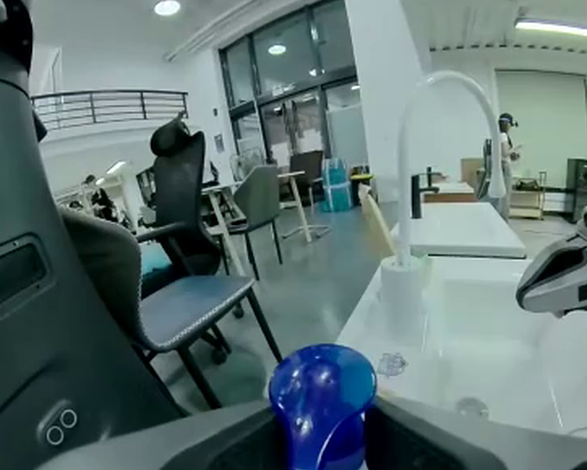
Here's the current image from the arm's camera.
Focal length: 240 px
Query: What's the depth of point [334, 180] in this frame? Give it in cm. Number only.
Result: 417.9
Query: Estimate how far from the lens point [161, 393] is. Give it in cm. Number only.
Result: 34.6
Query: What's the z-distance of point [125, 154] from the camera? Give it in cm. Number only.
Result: 478.5
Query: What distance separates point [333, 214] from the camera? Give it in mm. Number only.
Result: 3854
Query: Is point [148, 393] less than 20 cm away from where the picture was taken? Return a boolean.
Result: False
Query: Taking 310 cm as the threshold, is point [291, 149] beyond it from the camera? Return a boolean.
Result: True
